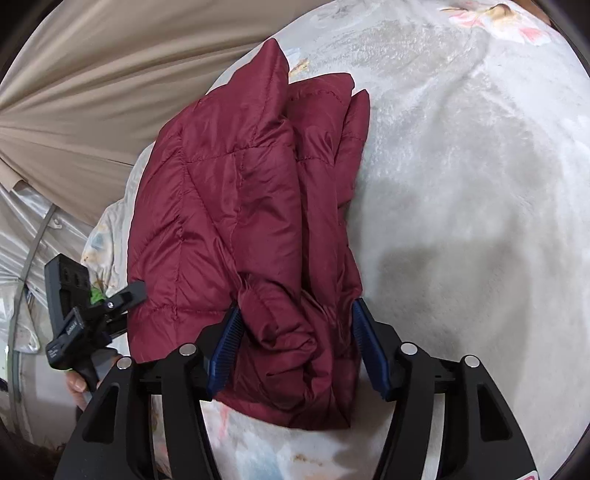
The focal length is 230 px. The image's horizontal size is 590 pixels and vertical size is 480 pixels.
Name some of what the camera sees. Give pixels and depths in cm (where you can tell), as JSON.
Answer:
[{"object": "blanket", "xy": [461, 185], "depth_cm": 11.0}, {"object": "beige curtain", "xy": [74, 92]}, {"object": "jacket", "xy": [221, 203], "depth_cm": 13.5}]

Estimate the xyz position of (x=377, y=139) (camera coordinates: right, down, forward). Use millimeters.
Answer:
(66, -86, 162)

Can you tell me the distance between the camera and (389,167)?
0.147 meters

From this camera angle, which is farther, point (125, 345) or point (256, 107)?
point (125, 345)

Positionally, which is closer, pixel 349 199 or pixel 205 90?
pixel 349 199

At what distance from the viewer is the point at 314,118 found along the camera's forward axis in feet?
0.435

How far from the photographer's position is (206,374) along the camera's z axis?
0.068 m

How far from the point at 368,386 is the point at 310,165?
0.130 meters

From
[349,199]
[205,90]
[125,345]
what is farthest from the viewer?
[205,90]

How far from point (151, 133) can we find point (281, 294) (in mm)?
783

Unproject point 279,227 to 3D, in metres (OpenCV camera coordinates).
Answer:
(-0.008, -0.010, 0.114)

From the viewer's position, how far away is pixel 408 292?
0.373 ft

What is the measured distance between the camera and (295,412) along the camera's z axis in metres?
0.102

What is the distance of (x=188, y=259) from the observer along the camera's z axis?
0.142 m

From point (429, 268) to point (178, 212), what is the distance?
16.6cm

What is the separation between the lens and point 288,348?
10.3 centimetres

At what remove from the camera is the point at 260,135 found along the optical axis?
0.124m

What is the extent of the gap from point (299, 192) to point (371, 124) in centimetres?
11.2
